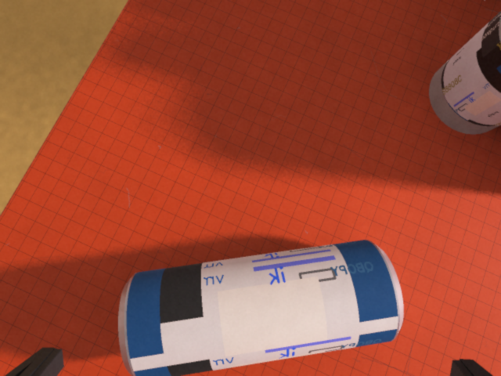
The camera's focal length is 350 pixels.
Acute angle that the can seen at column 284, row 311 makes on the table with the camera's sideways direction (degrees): 8
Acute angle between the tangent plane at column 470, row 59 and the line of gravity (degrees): 0
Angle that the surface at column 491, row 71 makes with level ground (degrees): 90
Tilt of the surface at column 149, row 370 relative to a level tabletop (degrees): 43
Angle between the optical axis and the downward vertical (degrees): 11
